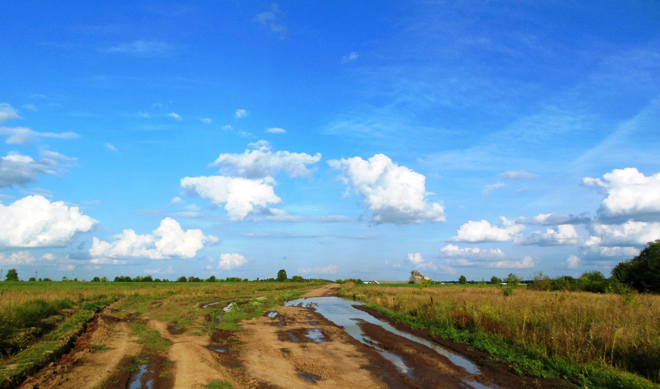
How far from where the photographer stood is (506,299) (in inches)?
908

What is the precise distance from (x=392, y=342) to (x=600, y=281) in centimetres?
4060

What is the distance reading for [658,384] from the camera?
8.33 metres

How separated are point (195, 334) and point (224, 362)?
20.1 ft

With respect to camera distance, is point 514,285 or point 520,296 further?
point 514,285

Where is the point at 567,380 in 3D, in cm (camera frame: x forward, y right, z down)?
(956, 641, 507)

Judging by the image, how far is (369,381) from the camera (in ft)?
31.0

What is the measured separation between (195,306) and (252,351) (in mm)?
21183

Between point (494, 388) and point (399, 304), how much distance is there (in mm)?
19645

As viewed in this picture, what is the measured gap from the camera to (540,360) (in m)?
11.2

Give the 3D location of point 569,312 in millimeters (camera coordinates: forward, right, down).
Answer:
(15435, 10384, 5199)

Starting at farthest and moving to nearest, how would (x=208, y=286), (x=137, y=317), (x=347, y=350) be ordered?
(x=208, y=286), (x=137, y=317), (x=347, y=350)

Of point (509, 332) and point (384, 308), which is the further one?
point (384, 308)

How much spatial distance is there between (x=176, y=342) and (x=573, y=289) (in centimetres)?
4474

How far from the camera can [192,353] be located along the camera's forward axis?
39.8 feet

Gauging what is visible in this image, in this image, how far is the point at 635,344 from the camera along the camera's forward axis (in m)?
10.1

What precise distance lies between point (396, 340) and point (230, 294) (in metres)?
39.4

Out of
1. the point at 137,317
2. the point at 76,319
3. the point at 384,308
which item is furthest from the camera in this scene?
the point at 384,308

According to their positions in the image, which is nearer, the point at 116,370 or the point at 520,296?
the point at 116,370

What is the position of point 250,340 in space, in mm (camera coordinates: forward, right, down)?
(15276, -3469, 6421)

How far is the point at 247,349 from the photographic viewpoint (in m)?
13.4

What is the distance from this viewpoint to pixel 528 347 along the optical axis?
40.5 feet

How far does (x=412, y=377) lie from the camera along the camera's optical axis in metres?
9.95
